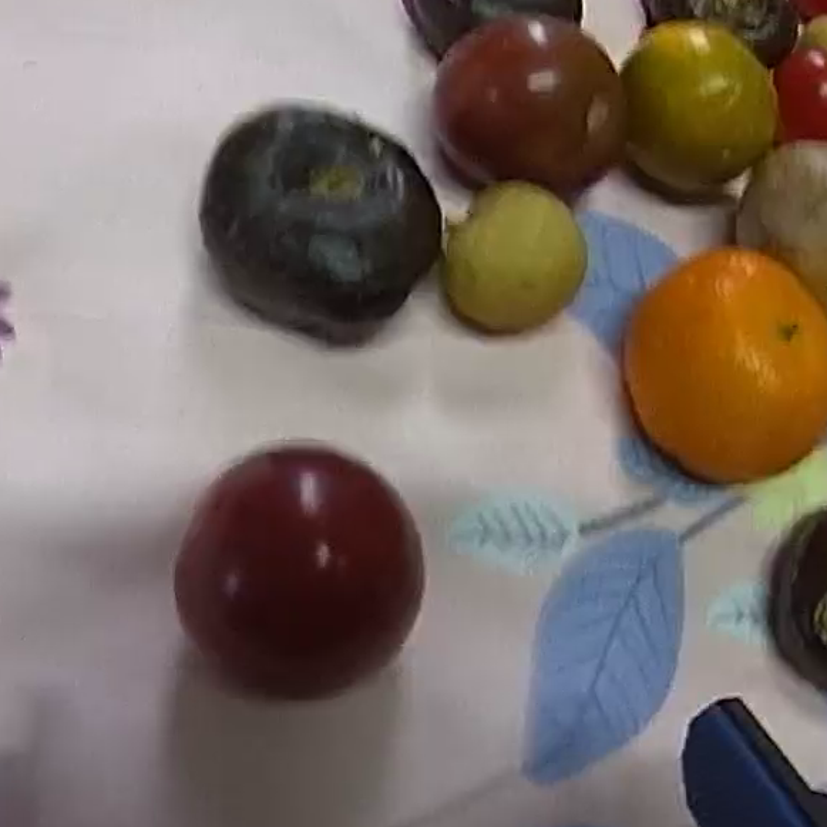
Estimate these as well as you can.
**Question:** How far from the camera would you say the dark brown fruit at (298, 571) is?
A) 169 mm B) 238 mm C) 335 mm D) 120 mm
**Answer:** D)

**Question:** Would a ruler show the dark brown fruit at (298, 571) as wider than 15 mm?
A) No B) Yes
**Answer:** B)

